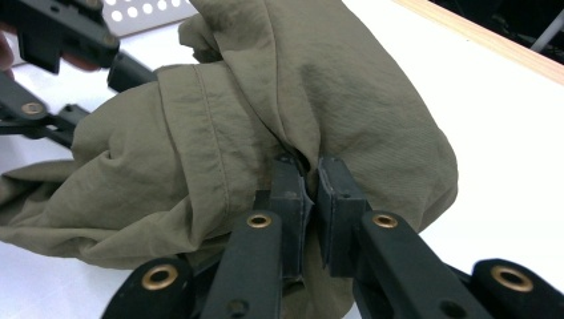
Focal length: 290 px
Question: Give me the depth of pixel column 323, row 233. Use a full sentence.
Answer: Along the camera's viewing axis, pixel column 323, row 233 is 8.4 centimetres out.

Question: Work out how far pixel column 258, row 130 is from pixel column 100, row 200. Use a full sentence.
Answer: The direct distance between pixel column 258, row 130 and pixel column 100, row 200 works out to 5.6 centimetres.

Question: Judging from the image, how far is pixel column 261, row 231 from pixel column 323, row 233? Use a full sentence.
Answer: The distance from pixel column 261, row 231 to pixel column 323, row 233 is 2.5 centimetres.

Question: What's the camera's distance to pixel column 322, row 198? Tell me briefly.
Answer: The depth of pixel column 322, row 198 is 8.4 centimetres.

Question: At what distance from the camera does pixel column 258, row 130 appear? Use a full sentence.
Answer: The distance between the lens and pixel column 258, row 130 is 10.0 centimetres.

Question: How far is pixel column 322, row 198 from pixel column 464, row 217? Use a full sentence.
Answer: The segment joining pixel column 322, row 198 and pixel column 464, row 217 has a length of 16.1 centimetres.

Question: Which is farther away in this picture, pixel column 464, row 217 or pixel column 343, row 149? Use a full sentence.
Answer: Depth comparison of pixel column 464, row 217 and pixel column 343, row 149: the farther is pixel column 464, row 217.

